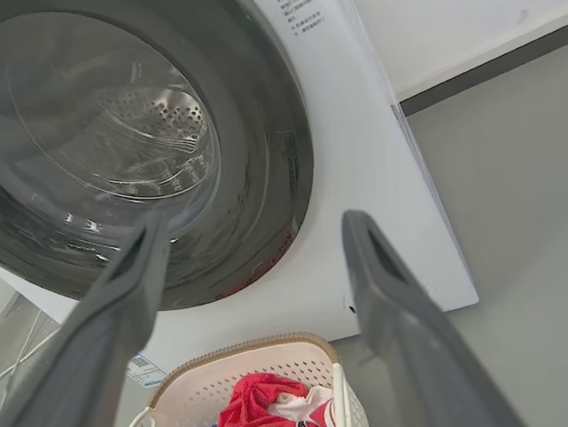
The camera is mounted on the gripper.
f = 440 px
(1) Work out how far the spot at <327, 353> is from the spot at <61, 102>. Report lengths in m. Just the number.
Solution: 0.432
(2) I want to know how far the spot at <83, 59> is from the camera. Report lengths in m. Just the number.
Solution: 0.435
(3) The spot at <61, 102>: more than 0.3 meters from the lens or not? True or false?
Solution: true
